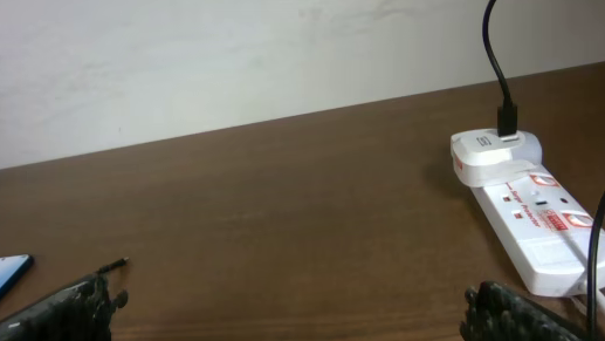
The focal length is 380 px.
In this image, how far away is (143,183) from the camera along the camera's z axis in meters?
0.536

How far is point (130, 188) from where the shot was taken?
21.00 inches

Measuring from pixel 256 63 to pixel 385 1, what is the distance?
211 mm

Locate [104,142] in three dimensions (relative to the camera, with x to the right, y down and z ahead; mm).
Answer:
(-351, -50, 664)

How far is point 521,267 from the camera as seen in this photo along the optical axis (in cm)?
28.6

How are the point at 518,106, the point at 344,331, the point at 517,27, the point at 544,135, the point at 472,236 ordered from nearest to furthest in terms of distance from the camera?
the point at 344,331
the point at 472,236
the point at 544,135
the point at 518,106
the point at 517,27

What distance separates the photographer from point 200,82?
604mm

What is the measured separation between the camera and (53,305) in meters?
0.074

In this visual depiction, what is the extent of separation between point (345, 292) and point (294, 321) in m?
0.047

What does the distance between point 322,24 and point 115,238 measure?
40.2cm

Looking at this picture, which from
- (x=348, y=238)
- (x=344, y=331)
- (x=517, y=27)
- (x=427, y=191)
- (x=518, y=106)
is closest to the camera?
(x=344, y=331)

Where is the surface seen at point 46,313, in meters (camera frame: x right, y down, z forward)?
(-0.049, 0.027, 0.072)

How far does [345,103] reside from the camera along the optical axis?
2.026 feet

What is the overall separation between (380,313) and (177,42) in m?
0.486

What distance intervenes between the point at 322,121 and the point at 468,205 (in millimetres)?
284

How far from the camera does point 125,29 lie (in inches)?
22.22

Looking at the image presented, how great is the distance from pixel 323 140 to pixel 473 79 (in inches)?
10.35

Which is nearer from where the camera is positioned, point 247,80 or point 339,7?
point 339,7

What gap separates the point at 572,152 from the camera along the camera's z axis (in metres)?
0.403

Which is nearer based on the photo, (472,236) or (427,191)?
(472,236)

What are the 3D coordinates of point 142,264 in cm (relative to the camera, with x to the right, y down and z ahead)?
(-16.3, 9.5, 38.5)

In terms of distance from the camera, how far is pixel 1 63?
0.594m

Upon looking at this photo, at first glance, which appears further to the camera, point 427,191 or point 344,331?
point 427,191
